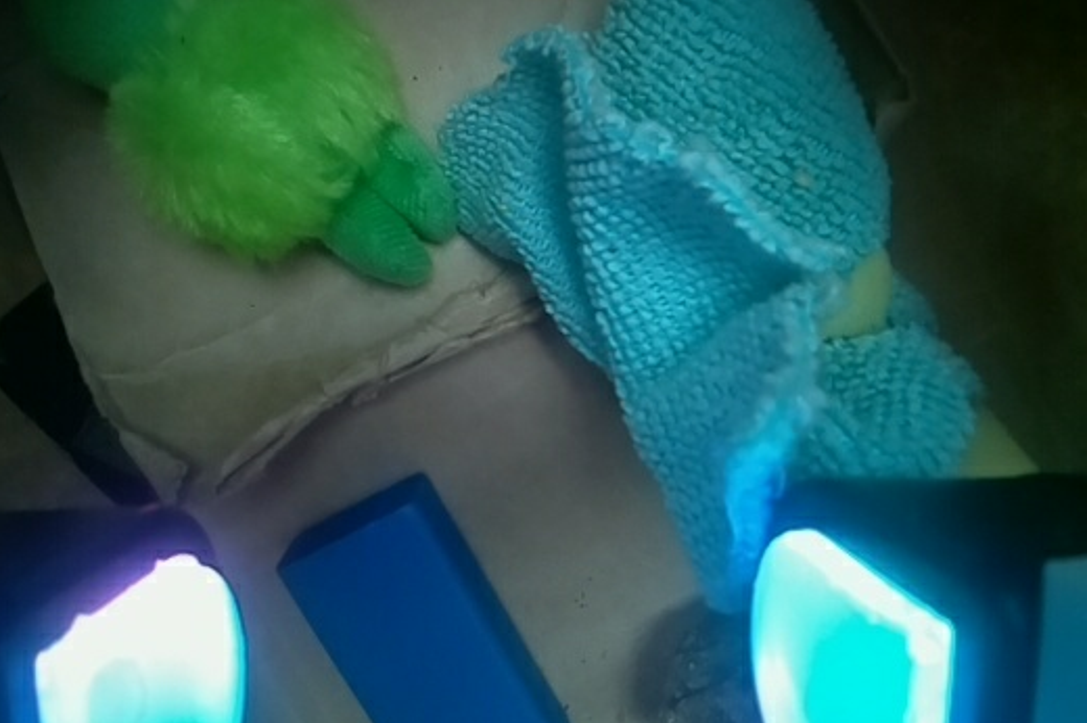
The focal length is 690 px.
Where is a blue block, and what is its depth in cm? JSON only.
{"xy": [387, 581], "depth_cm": 12.7}
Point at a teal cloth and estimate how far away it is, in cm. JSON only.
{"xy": [674, 164], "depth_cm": 7.5}
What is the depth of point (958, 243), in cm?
12.6
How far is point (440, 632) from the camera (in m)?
0.13
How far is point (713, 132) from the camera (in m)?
0.10
